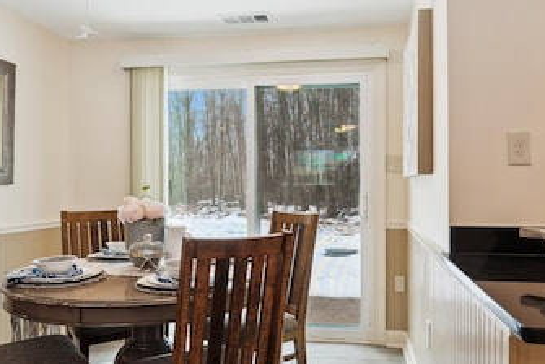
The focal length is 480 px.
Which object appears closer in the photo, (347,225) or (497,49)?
(497,49)

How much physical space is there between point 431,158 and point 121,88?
259 cm

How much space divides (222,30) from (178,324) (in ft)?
8.55

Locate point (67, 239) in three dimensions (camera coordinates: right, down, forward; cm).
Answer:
(-112, 32, 270)

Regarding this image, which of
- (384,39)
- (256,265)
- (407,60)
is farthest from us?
(384,39)

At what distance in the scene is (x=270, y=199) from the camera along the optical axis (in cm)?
360

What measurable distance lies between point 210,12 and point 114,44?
1015 millimetres

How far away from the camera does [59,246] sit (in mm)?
3601

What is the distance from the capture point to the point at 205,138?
145 inches

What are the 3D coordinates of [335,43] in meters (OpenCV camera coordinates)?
(0.46, -0.99, 3.43)

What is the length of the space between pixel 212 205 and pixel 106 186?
832 mm

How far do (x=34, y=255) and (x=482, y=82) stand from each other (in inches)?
121

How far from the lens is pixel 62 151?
3755 mm

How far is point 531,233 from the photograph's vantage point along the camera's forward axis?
1.27m

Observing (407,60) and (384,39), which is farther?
(384,39)

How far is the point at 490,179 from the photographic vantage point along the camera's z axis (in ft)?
5.38

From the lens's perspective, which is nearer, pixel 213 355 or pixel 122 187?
pixel 213 355

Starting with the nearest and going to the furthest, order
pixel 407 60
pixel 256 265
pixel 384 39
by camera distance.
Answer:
pixel 256 265 < pixel 407 60 < pixel 384 39

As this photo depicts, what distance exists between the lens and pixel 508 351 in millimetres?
979

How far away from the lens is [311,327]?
139 inches

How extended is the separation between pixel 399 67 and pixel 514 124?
1811 mm

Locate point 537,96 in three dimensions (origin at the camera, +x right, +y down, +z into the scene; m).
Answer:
(0.91, -0.29, 1.62)

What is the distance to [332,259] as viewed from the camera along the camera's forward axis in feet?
11.6
